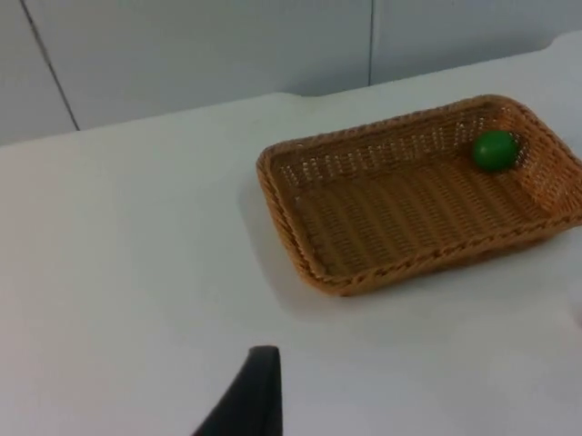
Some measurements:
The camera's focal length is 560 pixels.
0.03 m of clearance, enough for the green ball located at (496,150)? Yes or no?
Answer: No.
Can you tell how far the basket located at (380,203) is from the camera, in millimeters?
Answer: Around 598 mm.
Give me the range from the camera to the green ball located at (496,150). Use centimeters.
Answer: The depth is 59.5 cm.
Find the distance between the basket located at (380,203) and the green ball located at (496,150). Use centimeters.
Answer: Estimated: 13.4 cm.
